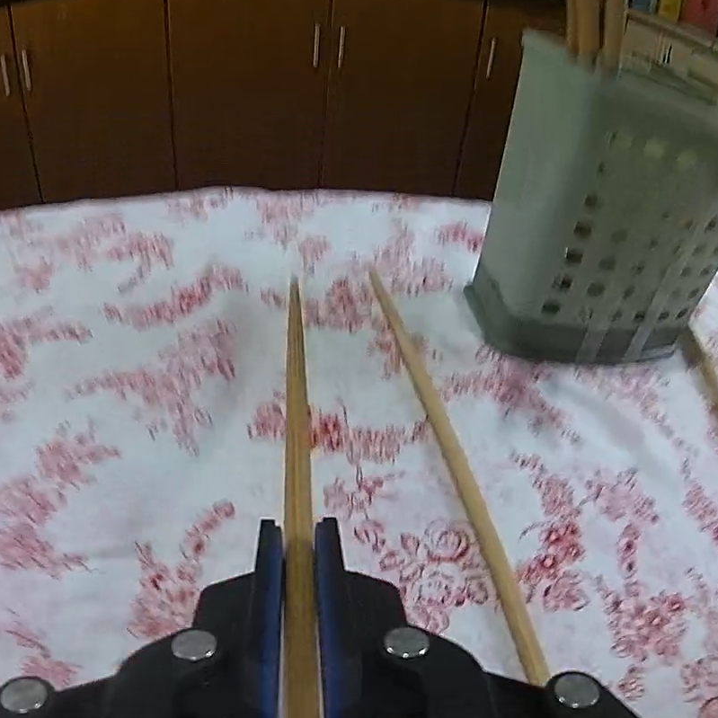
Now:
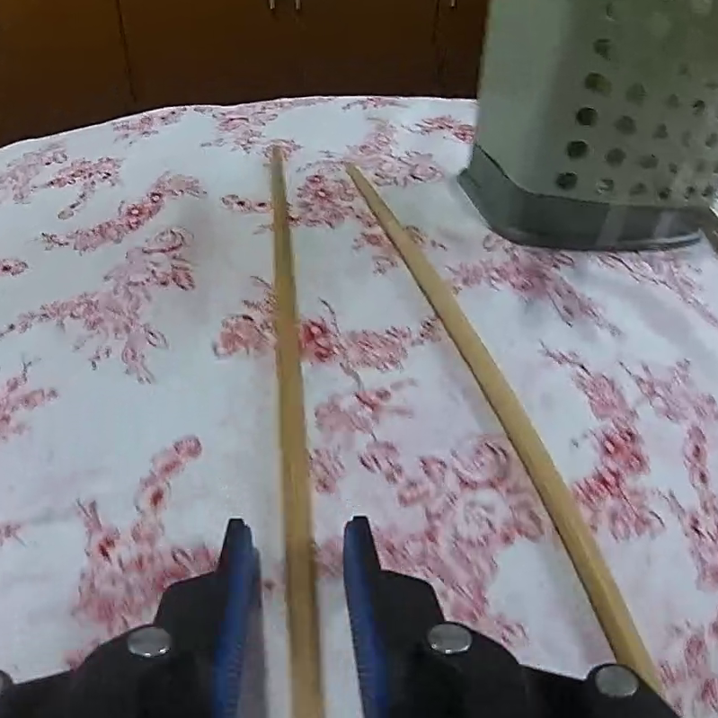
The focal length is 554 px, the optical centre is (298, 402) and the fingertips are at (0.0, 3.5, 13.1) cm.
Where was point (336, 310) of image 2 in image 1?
[347, 407]
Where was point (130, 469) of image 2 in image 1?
[178, 522]
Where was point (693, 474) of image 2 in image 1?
[622, 563]
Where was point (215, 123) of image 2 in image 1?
[257, 213]
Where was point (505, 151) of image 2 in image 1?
[503, 276]
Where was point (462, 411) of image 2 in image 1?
[437, 500]
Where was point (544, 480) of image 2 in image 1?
[493, 559]
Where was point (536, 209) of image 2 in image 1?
[523, 330]
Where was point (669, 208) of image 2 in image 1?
[643, 330]
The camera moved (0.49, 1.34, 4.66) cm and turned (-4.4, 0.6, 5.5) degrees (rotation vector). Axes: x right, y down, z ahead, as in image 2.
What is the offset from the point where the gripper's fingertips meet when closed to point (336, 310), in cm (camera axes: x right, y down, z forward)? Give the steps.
Match in image 1: (347, 407)
Lens distortion: small
Without the rotation = (347, 407) rotated by (4.4, -0.6, -5.5) degrees = (339, 360)
Disparity in y = 360 - 310 = 50 px
Pixels from centre = 360 - 402 = -42 px
Depth = (focal length * move down - pixels from centre * move ahead) / disparity = (554 * 1.34 - (-42) * 4.66) / 50 = (742.36 - (-195.72)) / 50 = 938.08 / 50 = 18.8 cm
Right of the camera = (x - centre x) * depth / focal length = (336 - 298) * 18.8 / 554 = 1.3 cm
Down from the camera = (y - centre y) * depth / focal length = (310 - 402) * 18.8 / 554 = -3.1 cm
From the fingertips = (right, down, depth) - fingertips = (1.3, -3.1, 18.8) - (0.0, 3.5, 13.1) = (1.3, -6.6, 5.7) cm
Between the fingers? no
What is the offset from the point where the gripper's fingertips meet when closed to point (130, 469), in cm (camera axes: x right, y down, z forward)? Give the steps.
Match in image 1: (178, 522)
Lens distortion: small
Without the rotation = (178, 522) rotated by (4.4, -0.6, -5.5) degrees = (184, 489)
Disparity in x = 184 - 130 = 54 px
Pixels from centre = 184 - 298 = -114 px
Depth = (focal length * move right - pixels from centre * move ahead) / disparity = (554 * 0.49 - (-114) * 4.66) / 54 = (271.46 - (-531.24)) / 54 = 802.7 / 54 = 14.9 cm
Right of the camera ~ -4.7 cm
Down from the camera ~ 1.9 cm
From the fingertips = (right, down, depth) - fingertips = (-4.7, 1.9, 14.9) - (0.0, 3.5, 13.1) = (-4.7, -1.6, 1.8) cm
Between the fingers? no
